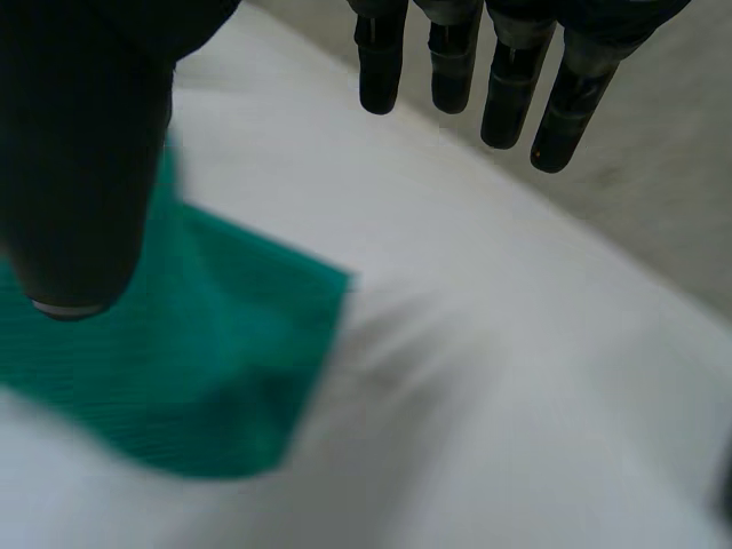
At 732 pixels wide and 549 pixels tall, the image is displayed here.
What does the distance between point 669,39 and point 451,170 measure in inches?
11.51

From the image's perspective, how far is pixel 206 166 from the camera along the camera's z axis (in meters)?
0.345

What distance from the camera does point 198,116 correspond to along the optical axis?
0.402m

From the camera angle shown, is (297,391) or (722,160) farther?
(722,160)

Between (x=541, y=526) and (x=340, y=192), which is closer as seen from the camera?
(x=541, y=526)

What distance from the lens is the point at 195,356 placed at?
215 millimetres

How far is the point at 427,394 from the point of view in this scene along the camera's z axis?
0.254 metres

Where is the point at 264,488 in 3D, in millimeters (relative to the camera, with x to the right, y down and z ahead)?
(-39, 88, 181)

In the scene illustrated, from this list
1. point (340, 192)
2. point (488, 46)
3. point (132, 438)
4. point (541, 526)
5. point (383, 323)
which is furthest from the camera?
point (488, 46)

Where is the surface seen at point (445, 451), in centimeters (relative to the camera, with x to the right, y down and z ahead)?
(4.2, 9.2, 22.9)

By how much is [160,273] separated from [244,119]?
24.0 cm

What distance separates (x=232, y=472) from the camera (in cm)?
18.3

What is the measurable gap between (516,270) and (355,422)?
26.1 centimetres

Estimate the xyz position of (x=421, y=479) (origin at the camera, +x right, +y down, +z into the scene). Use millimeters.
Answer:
(28, 98, 210)

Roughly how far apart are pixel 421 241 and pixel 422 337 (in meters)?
0.120

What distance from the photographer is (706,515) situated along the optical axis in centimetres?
26.7

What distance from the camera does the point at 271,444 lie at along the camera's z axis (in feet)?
0.646

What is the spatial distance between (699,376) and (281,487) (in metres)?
0.408

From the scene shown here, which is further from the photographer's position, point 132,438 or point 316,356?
point 316,356

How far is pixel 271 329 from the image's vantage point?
0.246m

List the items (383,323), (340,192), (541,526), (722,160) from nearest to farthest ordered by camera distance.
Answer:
(541,526) → (383,323) → (340,192) → (722,160)

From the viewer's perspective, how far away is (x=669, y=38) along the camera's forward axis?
0.525 metres

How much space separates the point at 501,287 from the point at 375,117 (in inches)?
13.52
